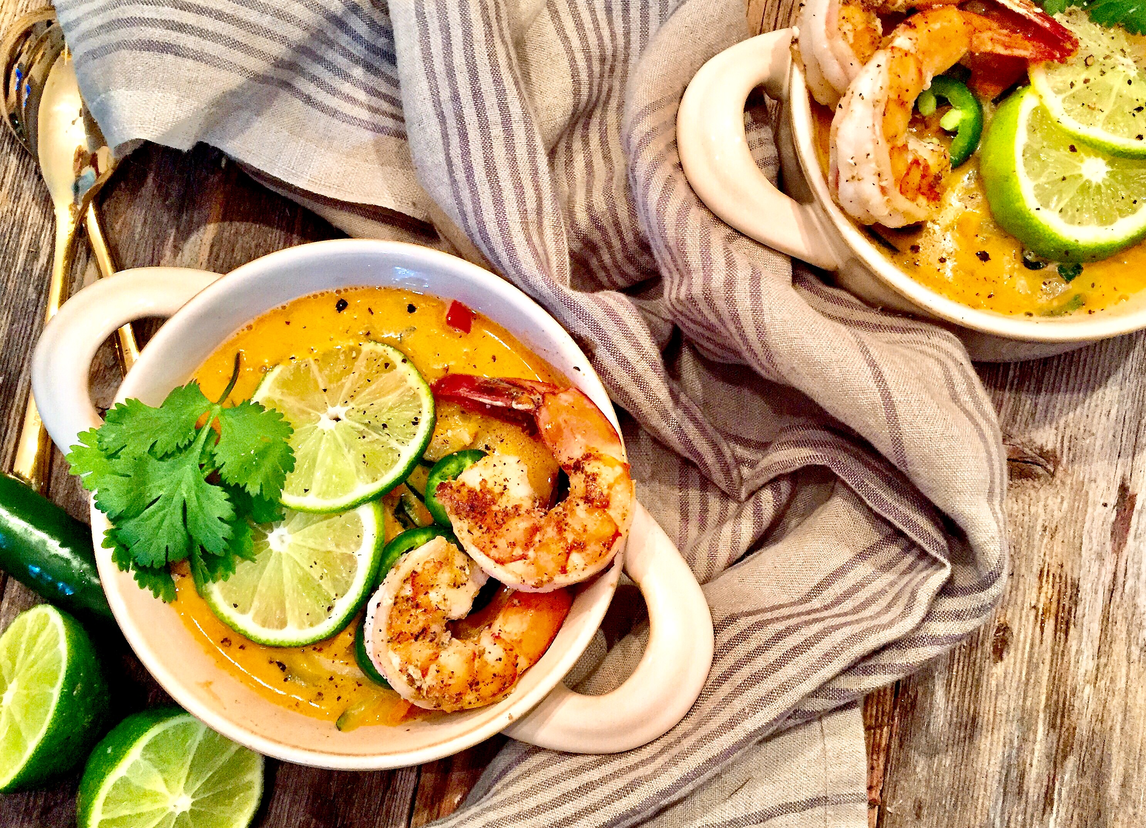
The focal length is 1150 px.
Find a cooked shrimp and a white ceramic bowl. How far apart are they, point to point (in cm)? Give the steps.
Cooked shrimp: at (513, 501), depth ≈ 29.3 cm
White ceramic bowl: at (298, 731), depth ≈ 31.2 cm
Difference across the image ≈ 8.7 cm
Depth difference = 31.2 - 29.3 = 1.9 cm
Straight-line distance = √(difference across the image² + depth difference²) = √(8.7² + 1.9²) = 8.9 cm
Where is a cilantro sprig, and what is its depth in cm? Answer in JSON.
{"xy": [185, 481], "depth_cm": 30.2}
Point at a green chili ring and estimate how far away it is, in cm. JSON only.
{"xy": [957, 116], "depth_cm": 30.7}
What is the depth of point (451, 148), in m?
0.33
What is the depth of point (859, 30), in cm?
29.7
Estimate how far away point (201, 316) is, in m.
0.30
